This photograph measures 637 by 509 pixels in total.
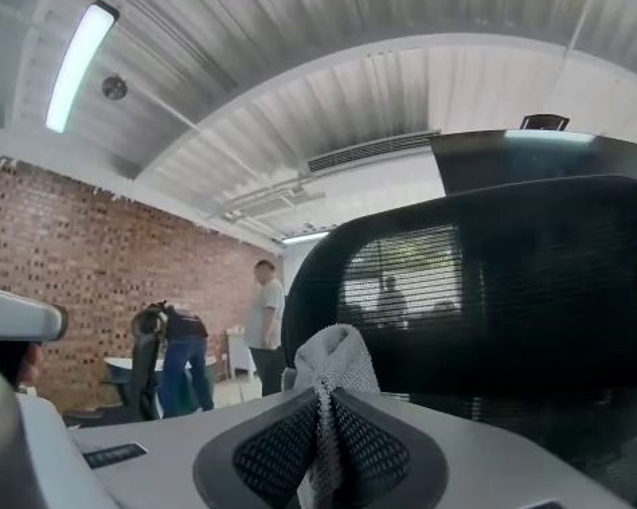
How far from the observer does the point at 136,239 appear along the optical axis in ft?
8.750

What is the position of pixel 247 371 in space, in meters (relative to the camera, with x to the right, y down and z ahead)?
(-1.413, 2.268, 3.477)

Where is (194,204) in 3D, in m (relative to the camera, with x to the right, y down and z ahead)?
(-2.472, -1.041, 3.720)

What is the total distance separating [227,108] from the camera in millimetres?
1906

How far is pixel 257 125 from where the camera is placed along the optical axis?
244.7 cm

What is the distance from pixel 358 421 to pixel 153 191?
4.360 metres

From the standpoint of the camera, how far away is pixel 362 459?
6.1cm

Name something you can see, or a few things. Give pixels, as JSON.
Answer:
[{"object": "grey knitted cloth", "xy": [328, 357]}]

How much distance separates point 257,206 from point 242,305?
7.429ft

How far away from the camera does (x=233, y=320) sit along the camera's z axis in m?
4.126

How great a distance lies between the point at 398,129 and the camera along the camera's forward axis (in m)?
2.570

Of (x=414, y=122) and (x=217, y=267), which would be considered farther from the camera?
(x=217, y=267)

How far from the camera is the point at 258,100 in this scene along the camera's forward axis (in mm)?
2073

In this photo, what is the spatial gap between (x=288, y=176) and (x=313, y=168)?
29.90 inches

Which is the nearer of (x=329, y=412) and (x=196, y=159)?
(x=329, y=412)

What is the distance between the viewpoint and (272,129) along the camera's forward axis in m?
2.545

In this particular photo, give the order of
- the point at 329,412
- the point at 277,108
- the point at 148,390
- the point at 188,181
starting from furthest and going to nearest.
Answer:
the point at 188,181
the point at 277,108
the point at 148,390
the point at 329,412

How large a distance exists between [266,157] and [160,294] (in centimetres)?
283.6
